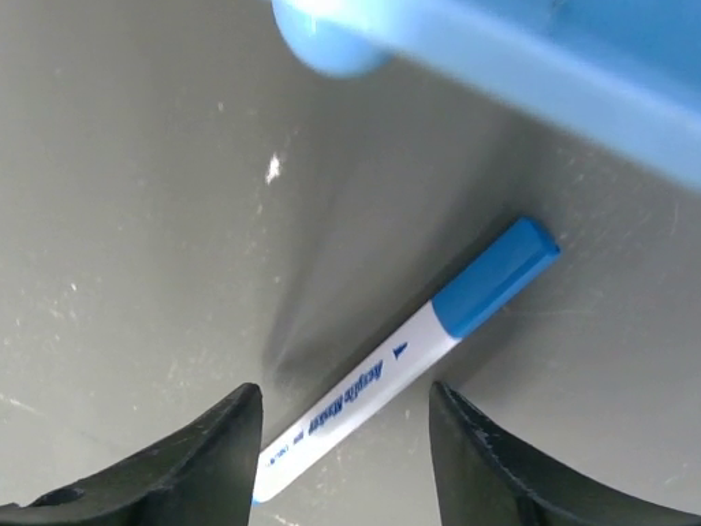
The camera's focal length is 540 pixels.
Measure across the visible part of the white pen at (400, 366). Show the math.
Real size ≈ 1.3 cm
Edges: (381, 345), (413, 380)
Size in the image = √((413 - 381)² + (380 - 345)²) = 47 px
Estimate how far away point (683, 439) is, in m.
0.15
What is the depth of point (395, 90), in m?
0.11
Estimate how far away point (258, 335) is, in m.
0.15
